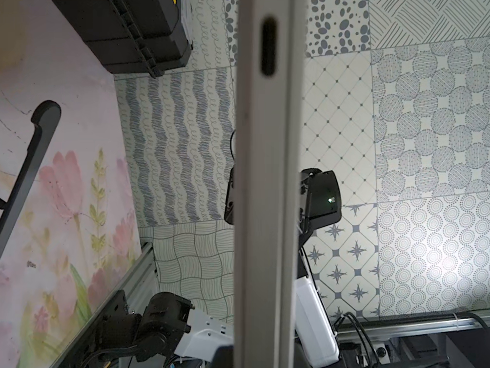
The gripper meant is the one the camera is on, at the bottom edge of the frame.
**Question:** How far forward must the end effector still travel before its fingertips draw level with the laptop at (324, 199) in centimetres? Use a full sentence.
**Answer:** The forward distance from the fingertips along the tool axis to the laptop at (324, 199) is 35.0cm.

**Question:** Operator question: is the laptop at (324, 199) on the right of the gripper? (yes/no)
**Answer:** yes

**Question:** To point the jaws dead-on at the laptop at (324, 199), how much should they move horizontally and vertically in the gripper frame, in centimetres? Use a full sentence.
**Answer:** The alignment correction needed for the laptop at (324, 199) in the tool frame is 9.4cm to the right and 15.3cm down.

